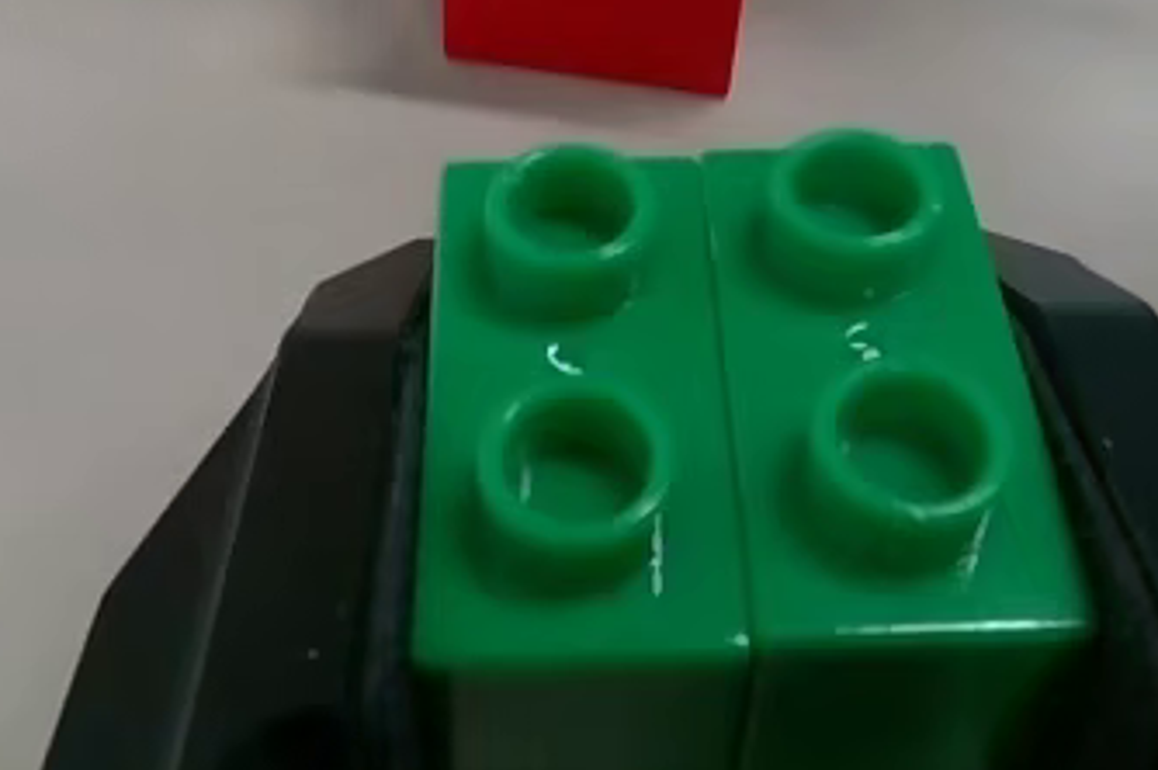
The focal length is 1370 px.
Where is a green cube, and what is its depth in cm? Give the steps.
Position in the image: (577, 612)
Endpoints: (424, 478), (729, 478)
Span in the image = 729 - 424 = 305 px
Actual span: about 1.5 cm
Distance = focal length * actual span / span in the image = 1370 * 1.5 / 305 = 6.7 cm
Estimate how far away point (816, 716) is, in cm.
6.6
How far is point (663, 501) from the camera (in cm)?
6.5
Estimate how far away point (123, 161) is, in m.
0.13
